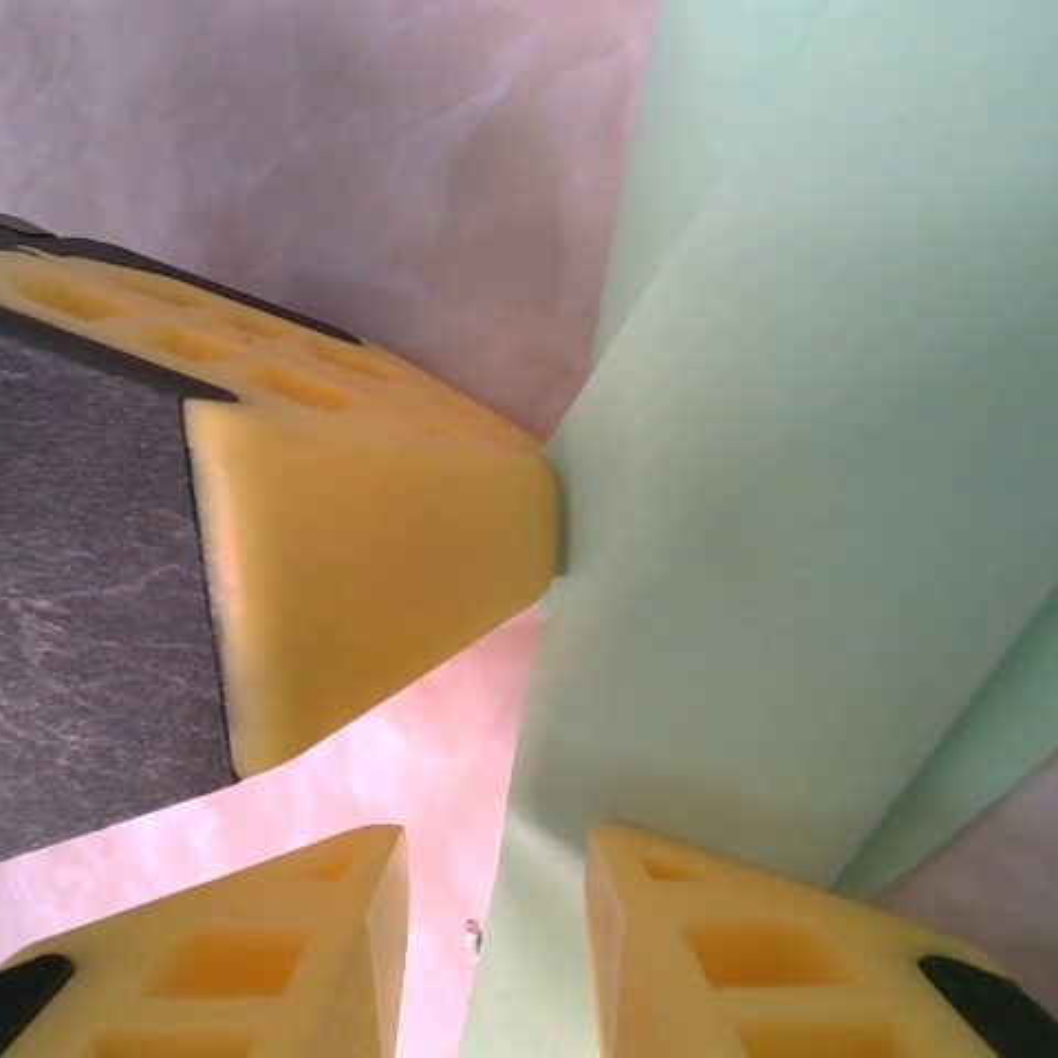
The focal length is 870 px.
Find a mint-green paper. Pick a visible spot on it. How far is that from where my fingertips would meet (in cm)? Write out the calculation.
Where the fingertips would meet: pixel (500, 865), depth ≈ 9.3 cm
Mint-green paper: pixel (902, 362), depth ≈ 7.4 cm
Forward = object depth − fingertip depth = 7.4 − 9.3 = -1.9 cm
Right of the fingertips ≈ 3.4 cm
Down from the fingertips ≈ -5.0 cm
Straight-line distance = √(forward² + right² + down²) = √((-1.9)² + 3.4² + (-5.0)²) = 6.3 cm
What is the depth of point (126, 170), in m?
0.17
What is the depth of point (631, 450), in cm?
9.4
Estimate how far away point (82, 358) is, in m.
0.06
